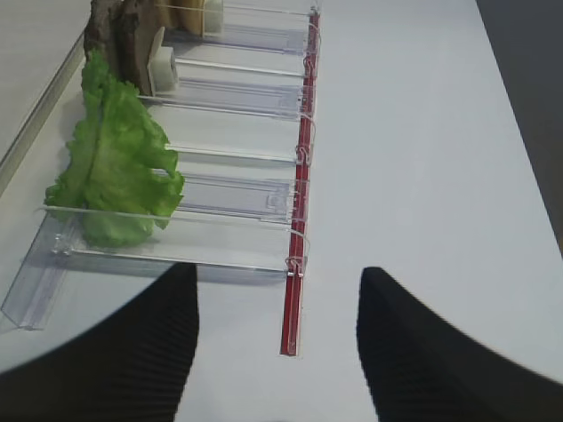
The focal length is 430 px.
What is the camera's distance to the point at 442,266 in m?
0.321

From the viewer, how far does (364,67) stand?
44.9cm

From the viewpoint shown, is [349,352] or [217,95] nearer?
[349,352]

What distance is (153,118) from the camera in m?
0.382

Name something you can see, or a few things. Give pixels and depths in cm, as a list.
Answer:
- lettuce [117, 166]: 29.7 cm

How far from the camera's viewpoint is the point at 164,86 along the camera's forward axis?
391mm

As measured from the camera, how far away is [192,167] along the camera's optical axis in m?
0.359

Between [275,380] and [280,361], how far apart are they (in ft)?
0.039

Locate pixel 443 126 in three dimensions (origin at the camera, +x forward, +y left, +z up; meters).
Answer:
(0.408, -0.152, 0.080)

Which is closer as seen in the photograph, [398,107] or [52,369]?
[52,369]

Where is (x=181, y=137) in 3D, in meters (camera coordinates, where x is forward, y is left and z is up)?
(0.377, 0.087, 0.064)

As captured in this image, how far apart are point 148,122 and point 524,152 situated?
0.326 meters

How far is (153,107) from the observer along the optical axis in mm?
392

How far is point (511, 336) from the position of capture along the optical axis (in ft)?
0.949

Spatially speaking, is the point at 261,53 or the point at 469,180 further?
the point at 261,53

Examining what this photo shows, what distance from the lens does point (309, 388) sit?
0.267 metres

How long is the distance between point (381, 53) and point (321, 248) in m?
0.254

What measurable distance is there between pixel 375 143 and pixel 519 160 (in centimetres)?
12.9
